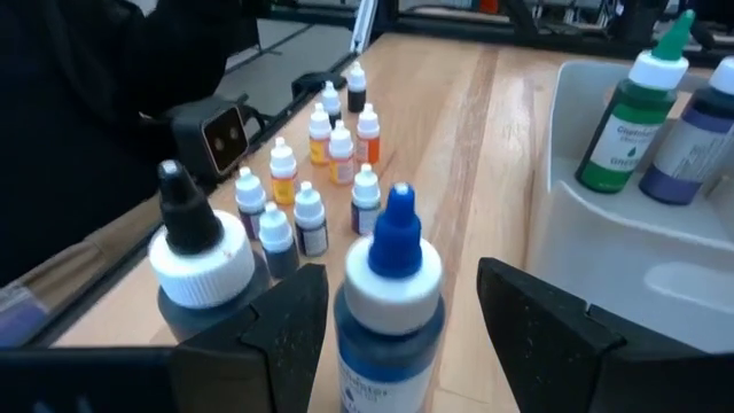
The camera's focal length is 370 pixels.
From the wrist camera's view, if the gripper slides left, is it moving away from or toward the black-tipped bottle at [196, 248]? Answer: Toward.
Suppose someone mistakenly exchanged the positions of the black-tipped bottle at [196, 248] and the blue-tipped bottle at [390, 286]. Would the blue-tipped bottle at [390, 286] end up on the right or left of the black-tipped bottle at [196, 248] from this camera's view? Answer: Left.
